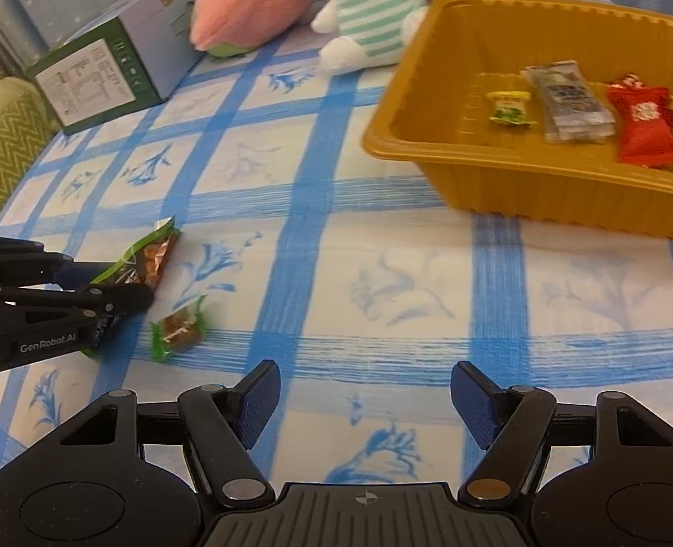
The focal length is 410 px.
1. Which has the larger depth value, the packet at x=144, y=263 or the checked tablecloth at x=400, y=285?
The packet.
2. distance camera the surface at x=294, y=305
23.4 centimeters.
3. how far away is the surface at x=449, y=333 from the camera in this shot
19.9 centimeters.
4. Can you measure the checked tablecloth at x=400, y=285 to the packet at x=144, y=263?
16.8 centimeters.
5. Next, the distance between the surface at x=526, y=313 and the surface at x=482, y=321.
2.3 centimeters.
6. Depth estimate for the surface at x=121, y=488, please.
5.4 centimeters.
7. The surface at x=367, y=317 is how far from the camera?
21.7 centimeters.
